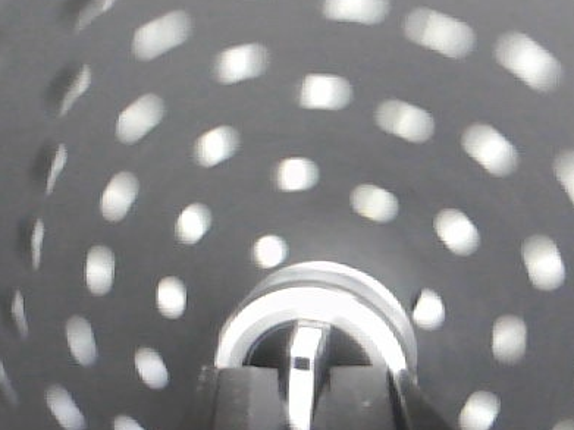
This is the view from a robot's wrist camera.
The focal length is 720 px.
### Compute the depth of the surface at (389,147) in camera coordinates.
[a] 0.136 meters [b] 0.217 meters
a

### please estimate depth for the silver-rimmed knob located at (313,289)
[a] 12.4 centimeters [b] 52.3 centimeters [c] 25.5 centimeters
a

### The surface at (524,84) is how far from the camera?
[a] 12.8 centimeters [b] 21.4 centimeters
a

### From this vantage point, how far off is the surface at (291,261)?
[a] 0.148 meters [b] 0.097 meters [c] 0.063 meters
a

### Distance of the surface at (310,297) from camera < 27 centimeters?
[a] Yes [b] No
a

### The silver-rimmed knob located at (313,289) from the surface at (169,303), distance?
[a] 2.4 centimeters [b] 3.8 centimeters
b

